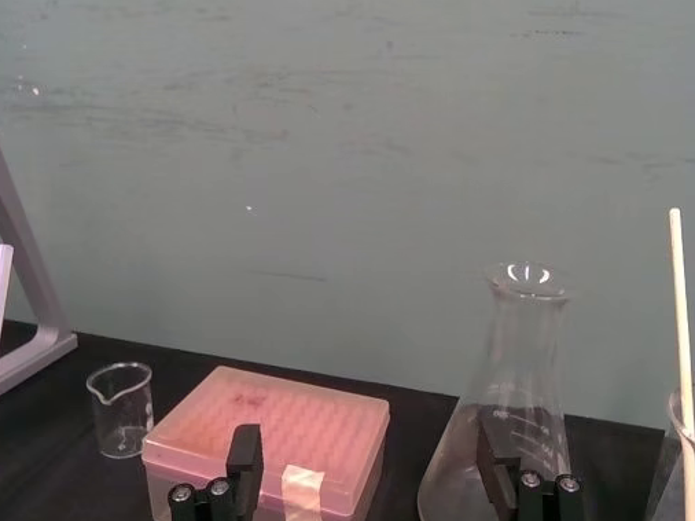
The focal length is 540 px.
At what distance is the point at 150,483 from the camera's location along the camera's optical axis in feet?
0.942

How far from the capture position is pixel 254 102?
659 millimetres

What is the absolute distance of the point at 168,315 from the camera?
79.9cm

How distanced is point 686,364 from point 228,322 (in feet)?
1.999

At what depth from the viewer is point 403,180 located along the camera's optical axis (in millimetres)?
646

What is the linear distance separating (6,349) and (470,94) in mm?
522

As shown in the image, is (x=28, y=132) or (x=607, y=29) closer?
(x=607, y=29)

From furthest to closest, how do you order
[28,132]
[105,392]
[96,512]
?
[28,132]
[105,392]
[96,512]

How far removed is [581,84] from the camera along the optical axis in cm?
56.4

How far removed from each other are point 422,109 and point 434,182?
85mm

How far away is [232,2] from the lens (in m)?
0.625

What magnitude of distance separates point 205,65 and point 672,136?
1.754 ft

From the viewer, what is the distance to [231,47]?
0.644 meters

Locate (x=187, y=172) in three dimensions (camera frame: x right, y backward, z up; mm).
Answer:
(-213, -713, 117)

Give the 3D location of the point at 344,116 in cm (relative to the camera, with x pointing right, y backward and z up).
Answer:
(-0.4, -63.8, 17.1)

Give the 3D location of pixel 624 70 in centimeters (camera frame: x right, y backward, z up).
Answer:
(28.4, -55.1, 19.5)

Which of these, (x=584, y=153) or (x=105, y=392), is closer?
(x=105, y=392)

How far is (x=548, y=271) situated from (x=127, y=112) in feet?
2.038

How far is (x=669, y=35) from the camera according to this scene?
0.531 m

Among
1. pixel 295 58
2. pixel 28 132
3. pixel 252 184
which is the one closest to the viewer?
pixel 295 58

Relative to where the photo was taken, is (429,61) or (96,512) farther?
(429,61)

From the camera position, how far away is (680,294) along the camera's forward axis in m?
0.279

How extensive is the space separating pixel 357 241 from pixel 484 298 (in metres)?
0.171
